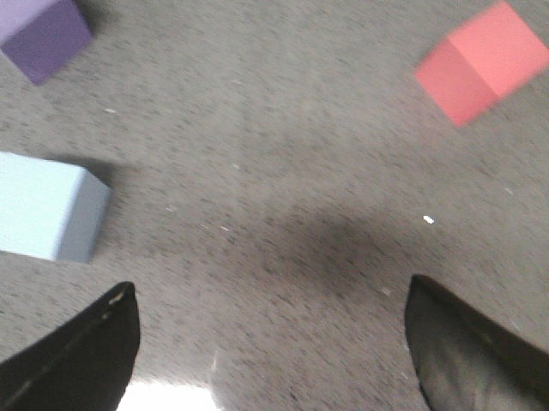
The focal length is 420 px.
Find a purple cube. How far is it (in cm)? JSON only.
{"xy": [43, 32], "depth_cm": 30.2}
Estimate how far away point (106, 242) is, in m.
0.31
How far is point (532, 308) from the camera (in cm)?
33.5
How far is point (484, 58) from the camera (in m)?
0.31
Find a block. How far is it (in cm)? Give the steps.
Position in the image: (491, 55)
Edges: (457, 29), (505, 95)
Apparent size = √((505 − 457)² + (95 − 29)²) = 82 px
True size ≈ 6.0 cm
Distance from the camera = focal length × true size ÷ apparent size = 420 × 6.0 ÷ 82 = 30.7 cm
